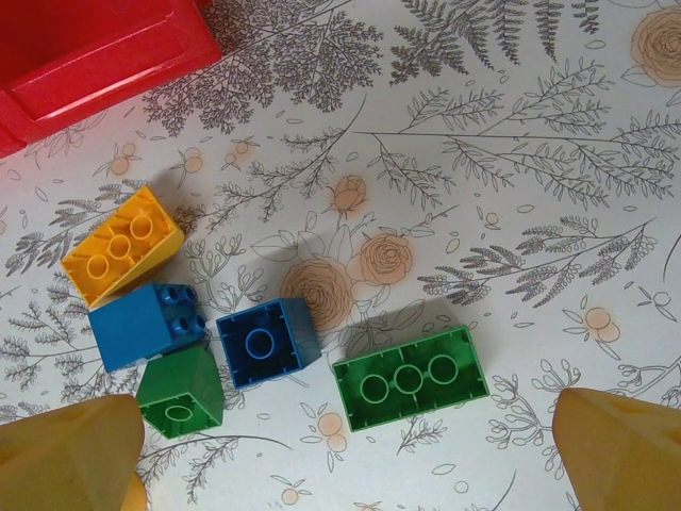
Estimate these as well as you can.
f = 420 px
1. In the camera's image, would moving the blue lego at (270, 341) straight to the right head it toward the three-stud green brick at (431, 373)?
yes
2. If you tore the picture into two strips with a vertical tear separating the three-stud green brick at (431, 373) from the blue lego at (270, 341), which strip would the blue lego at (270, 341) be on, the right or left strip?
left
